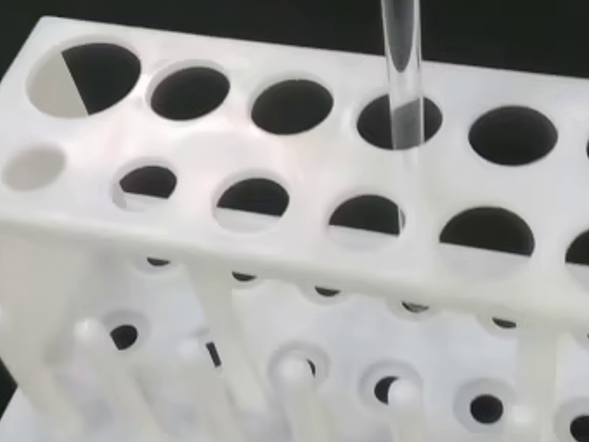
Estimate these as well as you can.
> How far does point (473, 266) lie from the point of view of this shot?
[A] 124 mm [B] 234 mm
[B]
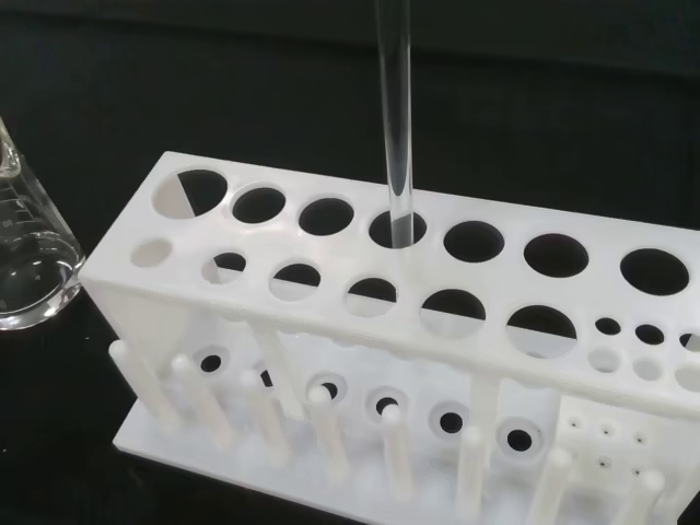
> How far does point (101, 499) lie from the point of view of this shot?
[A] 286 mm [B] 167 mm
[A]
